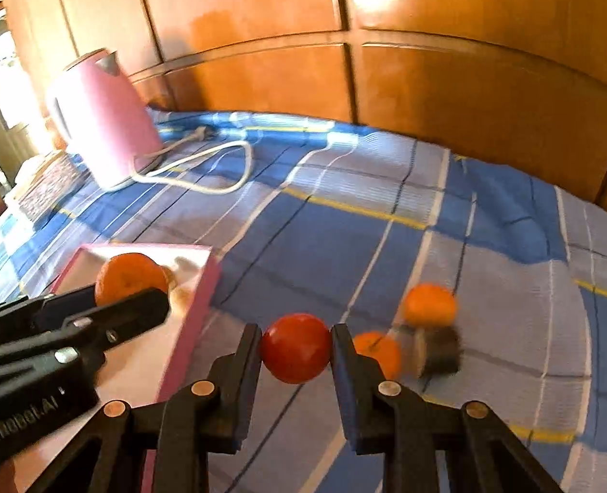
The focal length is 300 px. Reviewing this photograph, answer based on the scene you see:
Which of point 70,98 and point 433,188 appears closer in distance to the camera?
point 433,188

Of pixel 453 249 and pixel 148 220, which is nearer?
pixel 453 249

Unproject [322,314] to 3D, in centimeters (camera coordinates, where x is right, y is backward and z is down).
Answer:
(1.5, -22.4, 5.3)

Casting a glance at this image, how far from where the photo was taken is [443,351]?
16.0 centimetres

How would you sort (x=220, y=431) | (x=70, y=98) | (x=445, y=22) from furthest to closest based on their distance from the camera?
(x=70, y=98) > (x=445, y=22) > (x=220, y=431)

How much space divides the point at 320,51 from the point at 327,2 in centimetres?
7.4

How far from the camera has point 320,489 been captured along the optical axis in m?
0.133

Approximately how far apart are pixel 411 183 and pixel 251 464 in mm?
293

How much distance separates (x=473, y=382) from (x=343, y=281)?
13.3 cm

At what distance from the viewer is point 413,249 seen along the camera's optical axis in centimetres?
25.4

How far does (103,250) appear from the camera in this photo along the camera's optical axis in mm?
273

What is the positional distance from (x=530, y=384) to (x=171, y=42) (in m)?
0.681

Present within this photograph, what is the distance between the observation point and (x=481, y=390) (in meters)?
0.160

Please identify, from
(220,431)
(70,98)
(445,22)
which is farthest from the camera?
(70,98)

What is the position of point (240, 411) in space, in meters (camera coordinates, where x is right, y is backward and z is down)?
(-0.017, -0.070, 0.045)

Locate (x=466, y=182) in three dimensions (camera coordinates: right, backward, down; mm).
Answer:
(178, -283, -70)

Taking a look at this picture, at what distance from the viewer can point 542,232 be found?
21.7cm

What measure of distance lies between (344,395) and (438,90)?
1.191 ft

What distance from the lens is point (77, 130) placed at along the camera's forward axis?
0.352 meters

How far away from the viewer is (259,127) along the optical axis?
1.482ft

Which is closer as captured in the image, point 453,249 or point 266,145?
point 453,249

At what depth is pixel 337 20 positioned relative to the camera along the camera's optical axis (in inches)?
11.61

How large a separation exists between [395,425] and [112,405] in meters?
0.076
